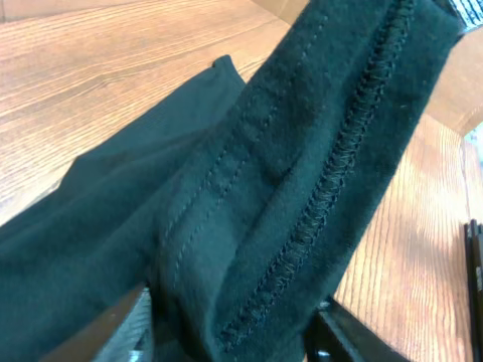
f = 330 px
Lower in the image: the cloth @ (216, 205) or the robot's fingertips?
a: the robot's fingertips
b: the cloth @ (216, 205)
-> a
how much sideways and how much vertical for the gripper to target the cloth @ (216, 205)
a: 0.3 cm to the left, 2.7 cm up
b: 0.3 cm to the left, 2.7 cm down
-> a
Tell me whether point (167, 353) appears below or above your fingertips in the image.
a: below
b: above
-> a
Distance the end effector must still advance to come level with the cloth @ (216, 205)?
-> 0.8 cm
